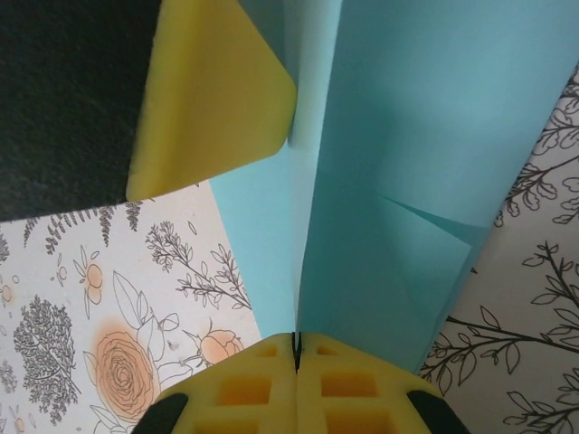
- Quick one: depth of the paper at column 407, row 136?
- 87 millimetres
- Range to point column 29, row 379?
- 184 millimetres
- How far does point column 488, row 112 lie from the point of view of this shot?
- 78 millimetres
- Is point column 409, row 363 set back farther from the camera than point column 210, row 324? (yes/no)
- no
- Point column 137, row 408 is how far from the camera?
- 144 millimetres
- How far does point column 406, row 379 lie from the point of view of this shot?
- 66 millimetres
